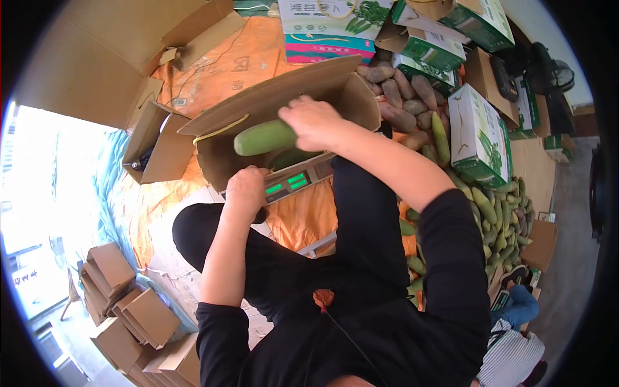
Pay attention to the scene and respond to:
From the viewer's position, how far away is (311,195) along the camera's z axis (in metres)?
0.734

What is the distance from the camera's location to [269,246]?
45.7cm

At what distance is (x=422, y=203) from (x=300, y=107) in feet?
0.785

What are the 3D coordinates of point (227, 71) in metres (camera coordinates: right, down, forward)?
(-0.343, -0.539, 0.714)

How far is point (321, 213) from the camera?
743 mm

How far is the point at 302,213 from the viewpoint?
2.424 feet

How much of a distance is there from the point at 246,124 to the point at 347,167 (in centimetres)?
24.3

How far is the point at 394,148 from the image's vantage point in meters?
0.234

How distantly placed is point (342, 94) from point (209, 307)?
0.549m

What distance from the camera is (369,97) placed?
14.16 inches

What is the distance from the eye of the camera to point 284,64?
0.713 metres

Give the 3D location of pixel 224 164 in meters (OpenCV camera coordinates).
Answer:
(-0.196, -0.069, 0.459)

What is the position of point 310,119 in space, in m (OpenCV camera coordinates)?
(0.010, -0.112, 0.292)

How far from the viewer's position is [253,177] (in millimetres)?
334

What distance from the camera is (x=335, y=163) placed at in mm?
365

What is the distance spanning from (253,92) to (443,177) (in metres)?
0.313

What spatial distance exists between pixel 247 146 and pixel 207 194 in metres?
0.547
